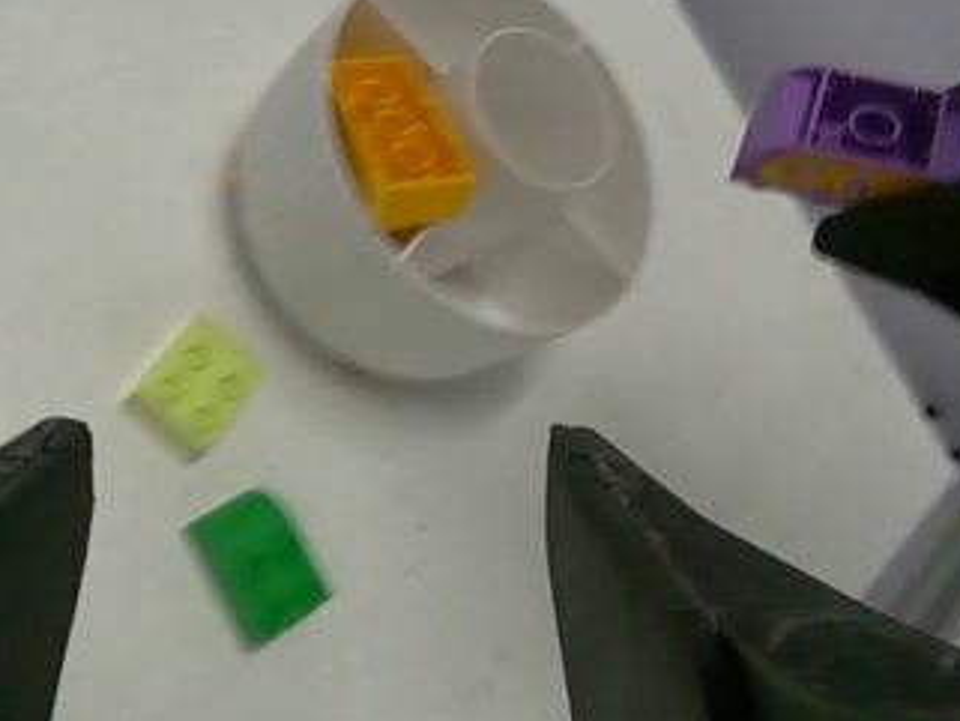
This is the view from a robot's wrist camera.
Q: If this photo were rotated a quarter turn counterclockwise, would the purple brick @ <829, 136> end up above or below the green lego @ <249, 542>?
A: above
Q: Assuming grippers parked at each side edge of the image and the closer one picks things up, will the left gripper pick up the green lego @ <249, 542>?
A: yes
Q: Which direction, right or left as seen in the image, should the purple brick @ <829, 136> be nudged to get it closer to the orange lego @ <411, 160>?
A: left
